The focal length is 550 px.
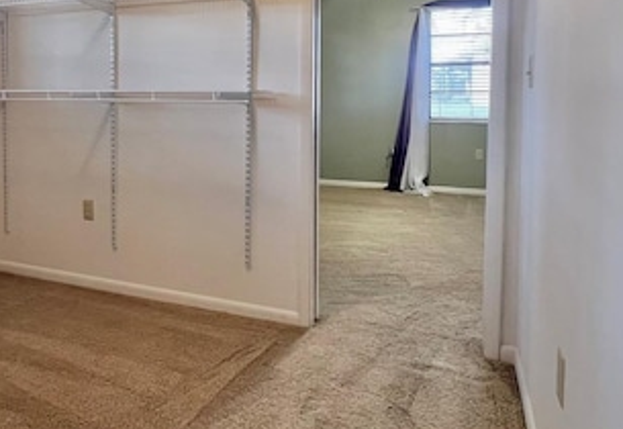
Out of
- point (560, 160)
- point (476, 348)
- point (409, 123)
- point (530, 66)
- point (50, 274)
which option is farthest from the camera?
point (409, 123)

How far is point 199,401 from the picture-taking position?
1984 millimetres

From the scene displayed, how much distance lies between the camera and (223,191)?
2735 millimetres

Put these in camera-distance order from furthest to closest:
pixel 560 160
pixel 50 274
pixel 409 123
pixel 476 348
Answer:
1. pixel 409 123
2. pixel 50 274
3. pixel 476 348
4. pixel 560 160

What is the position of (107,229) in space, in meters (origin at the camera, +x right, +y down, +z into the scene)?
(-1.15, 0.08, 2.98)

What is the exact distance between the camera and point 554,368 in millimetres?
1519

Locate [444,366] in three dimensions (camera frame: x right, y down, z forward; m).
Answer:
(0.50, 0.59, 2.36)

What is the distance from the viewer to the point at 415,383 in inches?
87.1

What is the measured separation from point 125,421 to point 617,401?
4.75 ft

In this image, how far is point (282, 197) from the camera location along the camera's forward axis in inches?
104

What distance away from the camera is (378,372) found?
2.27m

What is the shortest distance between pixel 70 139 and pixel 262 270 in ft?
4.39

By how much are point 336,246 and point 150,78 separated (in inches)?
76.0

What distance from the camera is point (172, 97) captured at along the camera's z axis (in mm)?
2600

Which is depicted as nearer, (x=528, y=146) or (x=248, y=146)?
(x=528, y=146)

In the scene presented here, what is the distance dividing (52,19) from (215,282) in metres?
1.74

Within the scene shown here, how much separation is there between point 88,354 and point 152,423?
23.7 inches

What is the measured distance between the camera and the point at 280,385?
2.13 m

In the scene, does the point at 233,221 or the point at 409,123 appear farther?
the point at 409,123

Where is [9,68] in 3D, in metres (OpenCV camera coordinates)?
(-1.80, -0.87, 3.01)

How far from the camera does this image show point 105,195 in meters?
2.95

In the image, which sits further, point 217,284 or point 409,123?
point 409,123

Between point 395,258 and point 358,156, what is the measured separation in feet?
10.3
